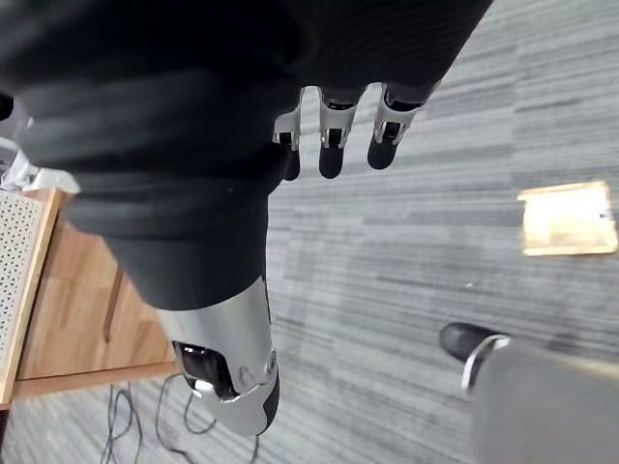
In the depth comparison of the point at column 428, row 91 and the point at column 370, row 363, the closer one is the point at column 428, row 91.
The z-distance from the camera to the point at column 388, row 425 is 574 millimetres.
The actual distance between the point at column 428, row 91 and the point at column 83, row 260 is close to 751 millimetres.
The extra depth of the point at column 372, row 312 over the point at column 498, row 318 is 128 millimetres.
